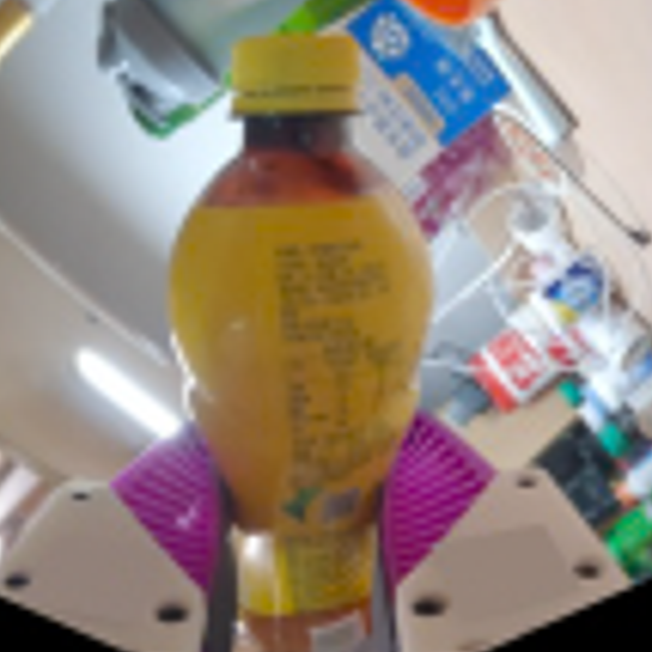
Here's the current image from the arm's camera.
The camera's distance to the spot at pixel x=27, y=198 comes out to 59.3 cm.
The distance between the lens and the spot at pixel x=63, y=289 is 53.6 cm.
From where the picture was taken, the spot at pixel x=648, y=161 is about 26.3 cm away.
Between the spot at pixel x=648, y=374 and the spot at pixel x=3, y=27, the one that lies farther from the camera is the spot at pixel x=648, y=374.
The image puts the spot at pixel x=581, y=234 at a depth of 48.6 cm.
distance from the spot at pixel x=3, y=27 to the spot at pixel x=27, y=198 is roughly 40.2 cm
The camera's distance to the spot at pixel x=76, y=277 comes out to 67.2 cm.
